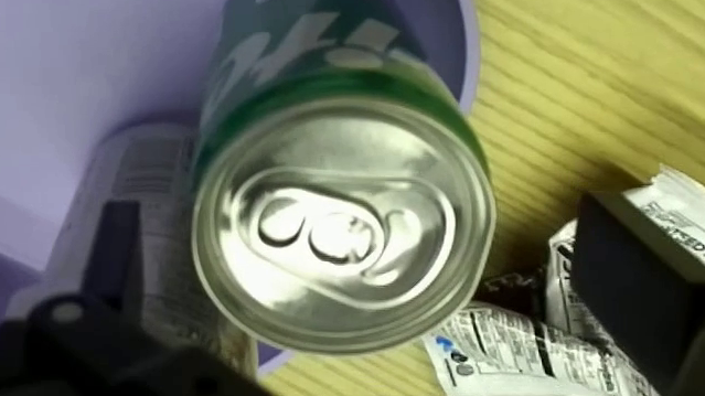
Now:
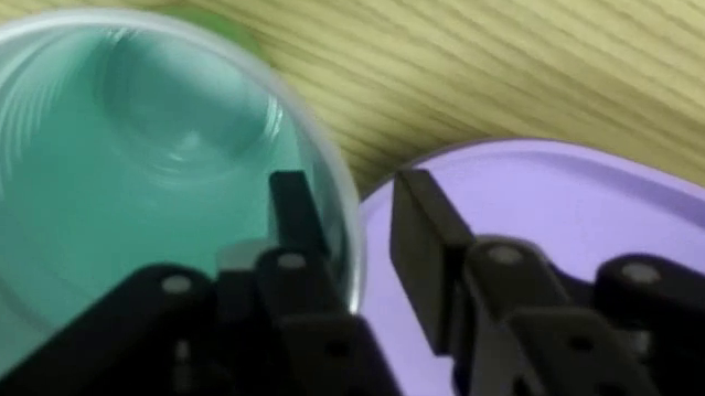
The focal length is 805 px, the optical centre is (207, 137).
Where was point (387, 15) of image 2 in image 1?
out of view
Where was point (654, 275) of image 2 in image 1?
on the gripper
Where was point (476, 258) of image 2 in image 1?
on the gripper
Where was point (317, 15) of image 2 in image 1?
out of view
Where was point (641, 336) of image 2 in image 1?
on the gripper
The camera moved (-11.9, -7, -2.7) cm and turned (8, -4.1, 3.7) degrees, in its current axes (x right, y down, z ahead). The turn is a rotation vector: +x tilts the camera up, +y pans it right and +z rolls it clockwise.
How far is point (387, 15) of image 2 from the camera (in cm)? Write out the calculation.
Same point in image 1: out of view, so can't triangulate
Depth by eye ≈ 24.5 cm
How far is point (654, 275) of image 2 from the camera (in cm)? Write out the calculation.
Same point in image 1: it moves with the camera, so can't triangulate
Depth by eye ≈ 12.0 cm
